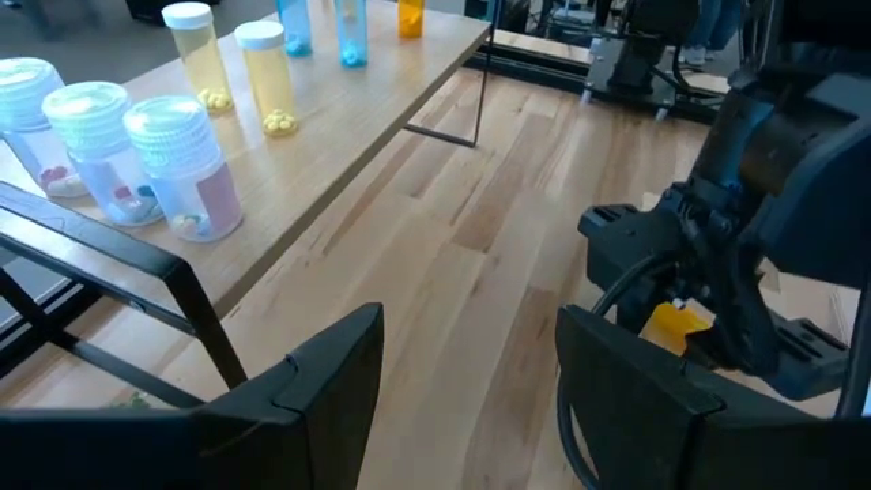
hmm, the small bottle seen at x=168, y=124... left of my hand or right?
left
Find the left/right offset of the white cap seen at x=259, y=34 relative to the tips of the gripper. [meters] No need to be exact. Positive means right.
-0.11
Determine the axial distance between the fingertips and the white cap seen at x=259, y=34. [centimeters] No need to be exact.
17
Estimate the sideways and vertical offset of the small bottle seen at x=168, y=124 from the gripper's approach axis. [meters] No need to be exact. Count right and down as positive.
[-0.11, -0.04]
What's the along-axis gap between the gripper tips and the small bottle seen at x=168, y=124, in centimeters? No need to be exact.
8
